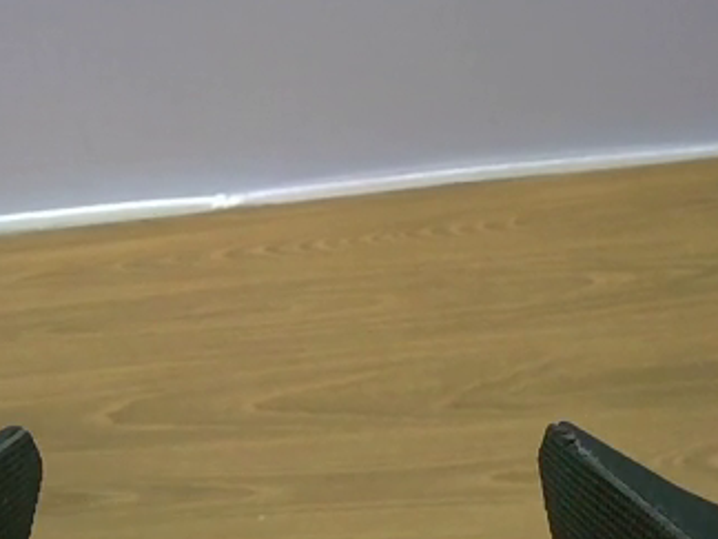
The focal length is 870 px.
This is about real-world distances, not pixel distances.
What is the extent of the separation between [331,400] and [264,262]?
6.60 inches

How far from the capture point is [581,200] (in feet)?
2.282

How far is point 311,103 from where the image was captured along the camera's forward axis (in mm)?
736

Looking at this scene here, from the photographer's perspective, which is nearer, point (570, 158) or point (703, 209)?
point (703, 209)

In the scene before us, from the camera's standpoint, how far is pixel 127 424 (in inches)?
23.52

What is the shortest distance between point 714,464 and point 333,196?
0.392 metres

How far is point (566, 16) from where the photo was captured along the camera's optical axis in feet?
2.202

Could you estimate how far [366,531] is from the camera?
49.9 centimetres

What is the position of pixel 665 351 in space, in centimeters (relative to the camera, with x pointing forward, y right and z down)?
(56.4, 19.6, 5.3)

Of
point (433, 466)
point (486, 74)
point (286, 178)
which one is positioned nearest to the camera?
point (433, 466)

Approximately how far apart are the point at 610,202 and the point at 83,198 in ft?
1.566

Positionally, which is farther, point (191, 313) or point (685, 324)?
point (191, 313)

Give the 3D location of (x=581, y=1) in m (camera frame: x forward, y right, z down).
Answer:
(0.663, 0.164, -0.197)

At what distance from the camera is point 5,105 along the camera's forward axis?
76.1 cm

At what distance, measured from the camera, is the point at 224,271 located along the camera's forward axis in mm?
709

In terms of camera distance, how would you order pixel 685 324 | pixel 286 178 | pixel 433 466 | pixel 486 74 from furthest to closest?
1. pixel 286 178
2. pixel 486 74
3. pixel 685 324
4. pixel 433 466

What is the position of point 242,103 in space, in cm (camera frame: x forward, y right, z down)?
(74.2, -9.9, -13.9)

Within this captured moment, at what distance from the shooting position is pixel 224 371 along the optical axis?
0.621 metres

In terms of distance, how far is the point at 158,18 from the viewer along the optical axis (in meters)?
0.696

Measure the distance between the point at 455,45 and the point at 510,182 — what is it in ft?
0.394

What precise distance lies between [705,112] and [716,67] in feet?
0.127

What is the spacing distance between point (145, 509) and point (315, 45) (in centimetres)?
38.1

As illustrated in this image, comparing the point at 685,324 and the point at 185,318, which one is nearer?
the point at 685,324
